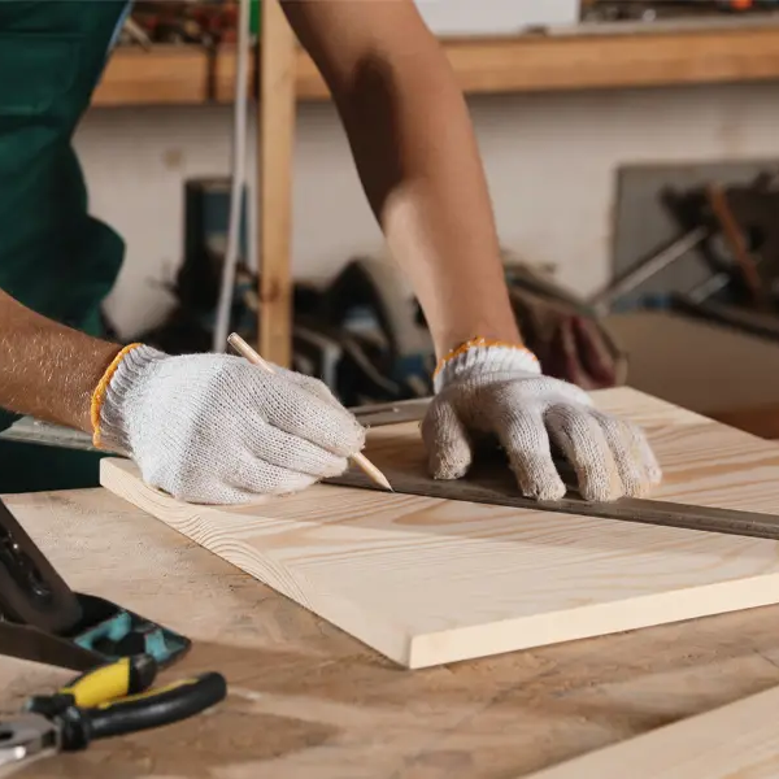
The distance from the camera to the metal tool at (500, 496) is 131 cm.
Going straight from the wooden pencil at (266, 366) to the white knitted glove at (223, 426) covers 7 cm.
